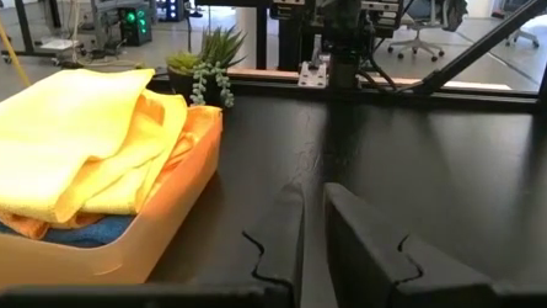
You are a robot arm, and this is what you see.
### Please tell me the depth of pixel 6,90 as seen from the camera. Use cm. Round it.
326 centimetres

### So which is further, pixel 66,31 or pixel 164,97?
pixel 66,31

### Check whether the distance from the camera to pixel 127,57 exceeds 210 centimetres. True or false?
true

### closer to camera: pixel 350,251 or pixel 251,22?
pixel 350,251

